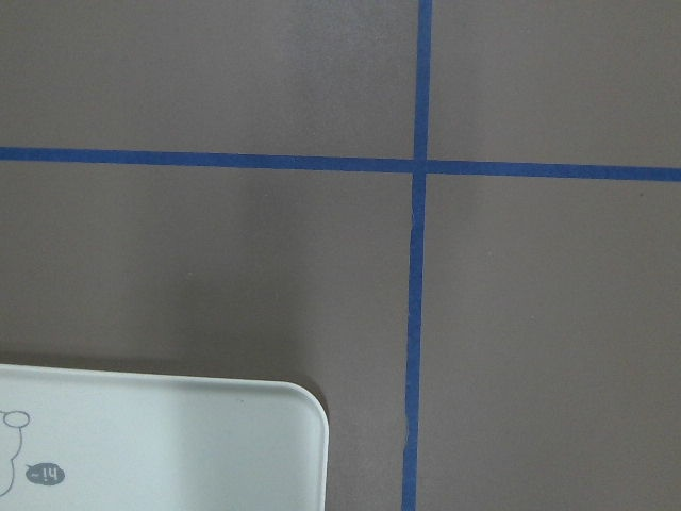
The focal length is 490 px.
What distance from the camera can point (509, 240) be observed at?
358 millimetres

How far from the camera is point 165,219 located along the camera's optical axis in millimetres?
361

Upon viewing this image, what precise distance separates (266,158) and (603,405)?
304mm

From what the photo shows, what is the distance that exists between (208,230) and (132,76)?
0.128 m

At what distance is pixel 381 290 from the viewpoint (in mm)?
358

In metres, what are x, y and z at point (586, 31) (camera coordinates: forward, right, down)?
(0.360, 0.181, -0.164)

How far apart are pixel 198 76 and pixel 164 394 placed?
23.4cm

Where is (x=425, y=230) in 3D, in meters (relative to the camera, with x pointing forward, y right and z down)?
(0.359, 0.062, -0.017)

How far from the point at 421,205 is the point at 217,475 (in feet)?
0.801

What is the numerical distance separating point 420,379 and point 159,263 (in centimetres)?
20.9

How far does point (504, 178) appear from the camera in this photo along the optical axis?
359 millimetres

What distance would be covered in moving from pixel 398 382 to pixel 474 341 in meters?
0.063

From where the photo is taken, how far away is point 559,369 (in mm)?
355

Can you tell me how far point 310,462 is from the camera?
35.1 cm

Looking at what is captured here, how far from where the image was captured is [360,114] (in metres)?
0.361

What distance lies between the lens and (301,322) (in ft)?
1.175

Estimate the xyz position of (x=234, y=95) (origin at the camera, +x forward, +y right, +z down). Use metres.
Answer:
(0.362, -0.078, -0.117)

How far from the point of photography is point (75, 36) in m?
0.365
